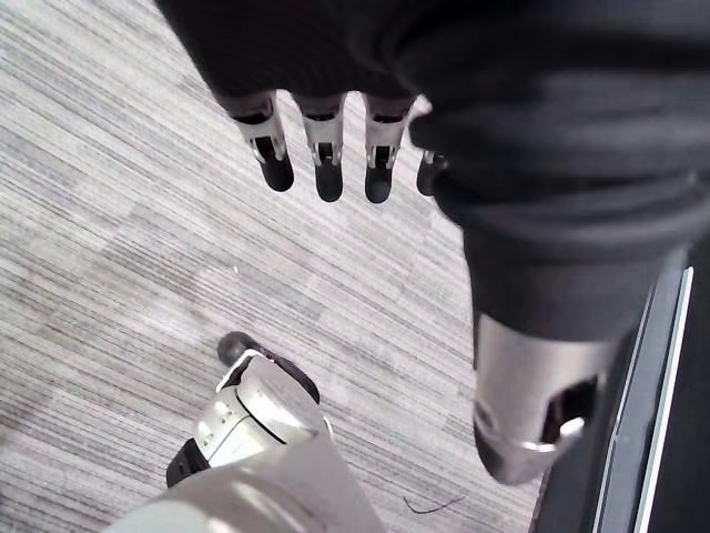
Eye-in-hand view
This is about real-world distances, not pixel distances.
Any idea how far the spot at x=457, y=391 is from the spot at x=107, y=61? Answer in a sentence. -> The vector from the spot at x=457, y=391 to the spot at x=107, y=61 has a length of 33.0 in.
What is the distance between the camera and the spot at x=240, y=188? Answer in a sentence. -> The spot at x=240, y=188 lies at roughly 23.1 in from the camera.
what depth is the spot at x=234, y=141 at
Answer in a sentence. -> The camera is separated from the spot at x=234, y=141 by 23.5 in.
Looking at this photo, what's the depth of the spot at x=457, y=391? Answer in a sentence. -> From the viewpoint of this photo, the spot at x=457, y=391 is 25.6 in away.
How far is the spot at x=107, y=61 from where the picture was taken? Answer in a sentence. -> From the viewpoint of this photo, the spot at x=107, y=61 is 21.8 in away.
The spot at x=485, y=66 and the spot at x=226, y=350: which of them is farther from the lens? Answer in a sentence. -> Of the spot at x=485, y=66 and the spot at x=226, y=350, the one farther from the camera is the spot at x=226, y=350.
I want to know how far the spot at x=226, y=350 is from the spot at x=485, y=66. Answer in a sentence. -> distance from the spot at x=226, y=350 to the spot at x=485, y=66 is roughly 21.1 in
